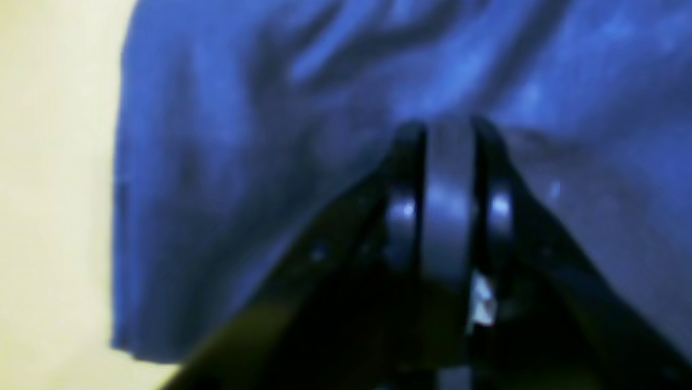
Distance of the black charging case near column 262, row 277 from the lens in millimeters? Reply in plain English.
I can't see the black charging case here.
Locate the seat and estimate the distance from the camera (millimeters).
I can't spot any seat.
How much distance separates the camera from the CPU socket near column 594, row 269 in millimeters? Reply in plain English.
This photo doesn't show any CPU socket.
